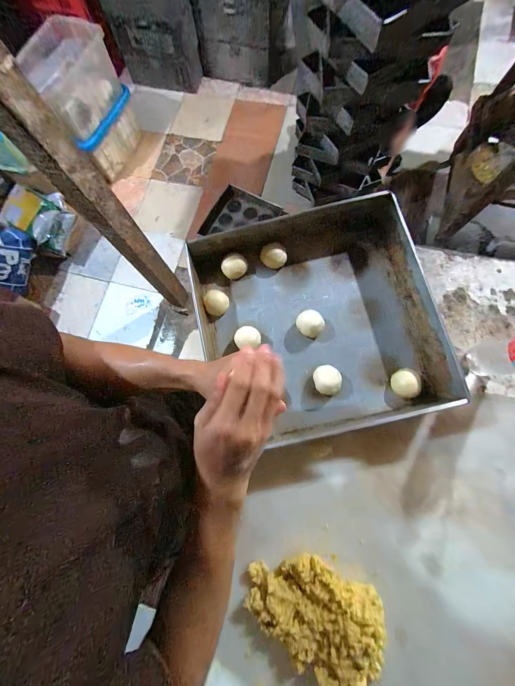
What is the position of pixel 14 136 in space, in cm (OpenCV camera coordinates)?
(-54.8, -46.3, 55.9)

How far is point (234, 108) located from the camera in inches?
72.90

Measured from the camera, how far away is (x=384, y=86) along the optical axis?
105.5cm

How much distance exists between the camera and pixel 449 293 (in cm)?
53.2

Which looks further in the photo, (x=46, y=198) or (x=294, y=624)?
(x=46, y=198)

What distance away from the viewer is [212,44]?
190.3 cm

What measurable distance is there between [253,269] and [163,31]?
251.3cm

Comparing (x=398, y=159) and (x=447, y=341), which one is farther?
(x=398, y=159)

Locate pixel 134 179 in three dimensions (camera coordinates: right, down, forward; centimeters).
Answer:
(-90.2, -118.5, 182.3)

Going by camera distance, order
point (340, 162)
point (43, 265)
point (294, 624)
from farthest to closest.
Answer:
point (43, 265) > point (340, 162) > point (294, 624)

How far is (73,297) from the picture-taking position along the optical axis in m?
1.644

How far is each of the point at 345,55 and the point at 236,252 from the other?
43.23 inches

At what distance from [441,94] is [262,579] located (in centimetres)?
216.4

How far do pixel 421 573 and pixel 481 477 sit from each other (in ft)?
0.644

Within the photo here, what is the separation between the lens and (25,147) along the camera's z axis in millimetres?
575

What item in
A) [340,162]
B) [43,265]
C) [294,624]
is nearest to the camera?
[294,624]

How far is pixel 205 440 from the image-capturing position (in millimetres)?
240

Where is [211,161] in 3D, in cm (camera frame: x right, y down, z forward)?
(-34.1, -130.7, 183.4)

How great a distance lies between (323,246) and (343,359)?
24.4 cm

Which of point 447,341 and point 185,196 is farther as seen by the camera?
point 185,196

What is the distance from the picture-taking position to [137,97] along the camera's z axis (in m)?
2.040

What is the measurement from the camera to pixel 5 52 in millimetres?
457

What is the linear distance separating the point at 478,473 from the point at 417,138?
2.287m
